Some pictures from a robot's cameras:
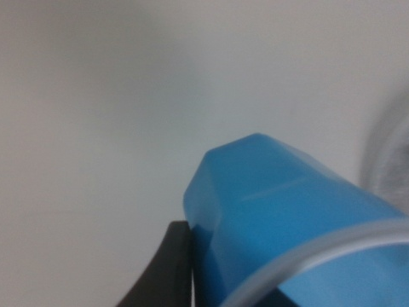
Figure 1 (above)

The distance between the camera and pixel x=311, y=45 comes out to one hundred seventy-one millimetres.
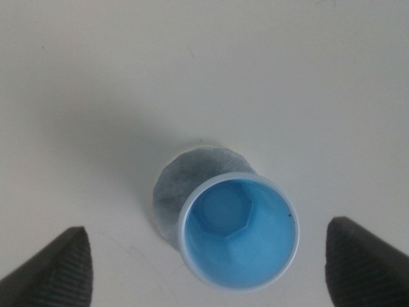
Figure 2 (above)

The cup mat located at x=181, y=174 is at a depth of two hundred eighty-eight millimetres.
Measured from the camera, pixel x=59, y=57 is two hundred seventy-nine millimetres away.
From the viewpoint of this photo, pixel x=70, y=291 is one hundred two millimetres away.
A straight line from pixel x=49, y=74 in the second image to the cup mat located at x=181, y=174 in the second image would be one hundred twenty millimetres long.
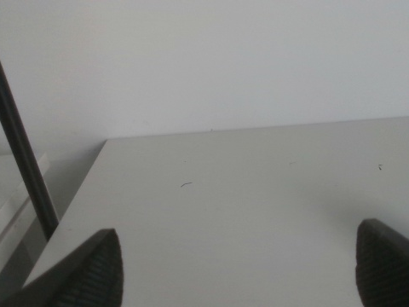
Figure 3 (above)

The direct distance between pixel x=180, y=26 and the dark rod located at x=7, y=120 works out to two hundred seventy-three millimetres.
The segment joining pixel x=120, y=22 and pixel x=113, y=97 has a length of one hundred twenty-one millimetres.
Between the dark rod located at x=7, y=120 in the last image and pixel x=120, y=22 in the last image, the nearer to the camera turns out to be the dark rod located at x=7, y=120 in the last image.
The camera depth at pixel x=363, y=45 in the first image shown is one hundred seventy-six millimetres.
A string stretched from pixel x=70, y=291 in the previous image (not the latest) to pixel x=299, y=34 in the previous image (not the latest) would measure two hundred sixty-seven millimetres.
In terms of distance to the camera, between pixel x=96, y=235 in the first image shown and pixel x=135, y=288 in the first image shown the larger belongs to pixel x=96, y=235 in the first image shown.
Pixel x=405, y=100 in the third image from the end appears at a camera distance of one hundred eighty-eight millimetres.
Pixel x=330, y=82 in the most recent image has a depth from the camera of six hundred five millimetres.
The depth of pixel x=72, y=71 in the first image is one hundred fifty-three millimetres.
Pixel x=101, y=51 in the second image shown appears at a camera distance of two hundred eighty-one millimetres.
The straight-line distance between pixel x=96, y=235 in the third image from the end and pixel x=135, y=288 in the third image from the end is one hundred three millimetres.
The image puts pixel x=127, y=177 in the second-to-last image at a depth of two hundred eighty-nine millimetres.
